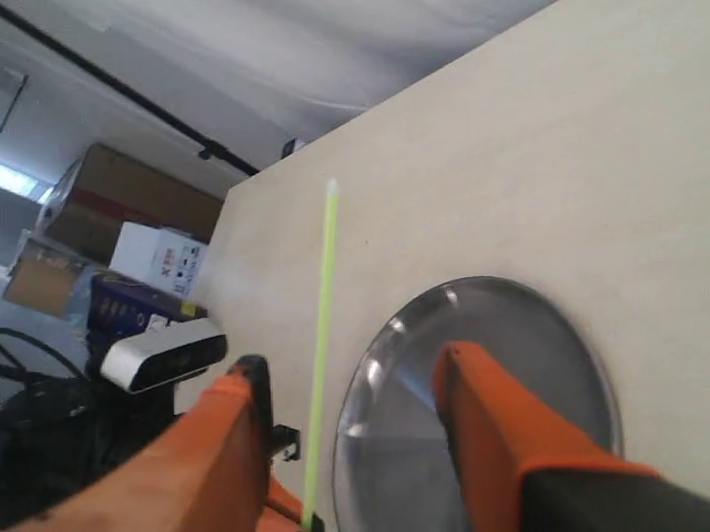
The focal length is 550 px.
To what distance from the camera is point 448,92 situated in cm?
64.4

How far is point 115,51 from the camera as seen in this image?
89.8 cm

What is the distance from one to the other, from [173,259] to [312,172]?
695 millimetres

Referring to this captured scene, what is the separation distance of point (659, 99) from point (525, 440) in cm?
40.2

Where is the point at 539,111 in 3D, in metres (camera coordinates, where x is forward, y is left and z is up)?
(0.504, -0.170, 0.120)

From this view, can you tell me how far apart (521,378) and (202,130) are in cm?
81.6

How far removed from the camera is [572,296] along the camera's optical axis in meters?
0.390

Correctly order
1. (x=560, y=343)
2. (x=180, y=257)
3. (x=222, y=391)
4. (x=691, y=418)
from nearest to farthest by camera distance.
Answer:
(x=222, y=391), (x=691, y=418), (x=560, y=343), (x=180, y=257)

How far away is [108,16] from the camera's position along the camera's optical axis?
2.700 feet

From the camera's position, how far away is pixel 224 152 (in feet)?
3.371

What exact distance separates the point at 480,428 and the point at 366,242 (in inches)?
21.47

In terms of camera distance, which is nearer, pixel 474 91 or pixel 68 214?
pixel 474 91

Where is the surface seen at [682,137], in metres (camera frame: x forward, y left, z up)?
(0.376, -0.224, 0.071)

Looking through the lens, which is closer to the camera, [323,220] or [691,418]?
[691,418]

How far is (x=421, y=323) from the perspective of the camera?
48.9cm

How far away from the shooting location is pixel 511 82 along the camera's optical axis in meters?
0.557

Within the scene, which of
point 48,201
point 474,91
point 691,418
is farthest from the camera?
point 48,201

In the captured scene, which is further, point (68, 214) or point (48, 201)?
point (48, 201)

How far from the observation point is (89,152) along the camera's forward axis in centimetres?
154.3

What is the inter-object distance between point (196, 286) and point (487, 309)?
66.4 centimetres

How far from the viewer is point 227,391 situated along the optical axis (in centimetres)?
9.5

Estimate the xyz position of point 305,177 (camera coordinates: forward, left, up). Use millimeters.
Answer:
(858, 76, 102)

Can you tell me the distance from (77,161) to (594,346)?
1629 millimetres
